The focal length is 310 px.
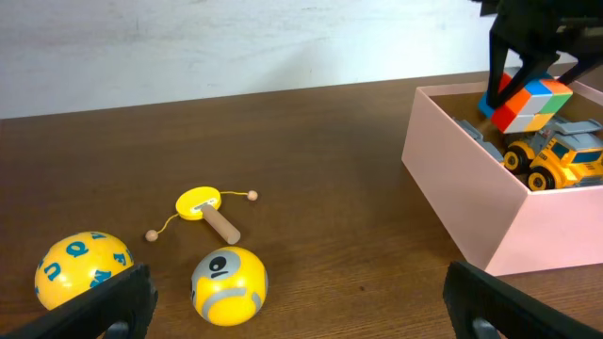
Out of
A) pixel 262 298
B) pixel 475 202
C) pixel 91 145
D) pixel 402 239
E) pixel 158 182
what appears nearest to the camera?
pixel 262 298

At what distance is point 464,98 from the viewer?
14.06 inches

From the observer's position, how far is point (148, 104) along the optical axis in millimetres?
575

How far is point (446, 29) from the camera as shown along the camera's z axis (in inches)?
24.00

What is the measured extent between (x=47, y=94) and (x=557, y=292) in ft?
2.478

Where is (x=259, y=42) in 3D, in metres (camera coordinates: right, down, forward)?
(-0.079, -0.231, 0.553)

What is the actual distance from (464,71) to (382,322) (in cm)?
62.4

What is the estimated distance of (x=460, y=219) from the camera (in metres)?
0.290

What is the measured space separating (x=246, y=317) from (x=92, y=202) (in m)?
0.259

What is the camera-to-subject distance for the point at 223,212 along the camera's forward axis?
0.342 m

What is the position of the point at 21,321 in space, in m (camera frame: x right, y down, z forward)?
(-0.230, 0.123, 0.248)

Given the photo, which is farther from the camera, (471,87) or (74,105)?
(74,105)

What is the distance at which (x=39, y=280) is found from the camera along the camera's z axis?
0.215 metres

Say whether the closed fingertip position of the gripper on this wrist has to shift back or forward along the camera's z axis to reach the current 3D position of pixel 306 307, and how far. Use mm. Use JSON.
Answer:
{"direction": "forward", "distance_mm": 156}

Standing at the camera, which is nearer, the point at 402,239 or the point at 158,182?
the point at 402,239

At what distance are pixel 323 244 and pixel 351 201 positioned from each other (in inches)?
2.79

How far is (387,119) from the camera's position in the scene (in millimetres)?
506

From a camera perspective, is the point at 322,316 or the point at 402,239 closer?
the point at 322,316

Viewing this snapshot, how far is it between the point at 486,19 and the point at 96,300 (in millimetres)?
768

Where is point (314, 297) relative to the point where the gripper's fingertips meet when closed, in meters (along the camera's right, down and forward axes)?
(0.011, 0.074, 0.164)

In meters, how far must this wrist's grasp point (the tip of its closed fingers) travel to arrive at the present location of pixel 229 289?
0.134

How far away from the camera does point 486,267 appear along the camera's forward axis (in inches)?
10.17

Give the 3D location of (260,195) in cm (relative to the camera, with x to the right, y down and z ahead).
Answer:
(-5.0, 3.0, 36.4)

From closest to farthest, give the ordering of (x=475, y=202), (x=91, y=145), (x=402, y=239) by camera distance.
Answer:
(x=475, y=202) < (x=402, y=239) < (x=91, y=145)

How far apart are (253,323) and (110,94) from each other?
0.509 metres

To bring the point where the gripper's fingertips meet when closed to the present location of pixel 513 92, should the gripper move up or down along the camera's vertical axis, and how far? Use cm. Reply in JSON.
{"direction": "up", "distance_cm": 11.1}

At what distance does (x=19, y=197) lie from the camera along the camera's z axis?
0.372m
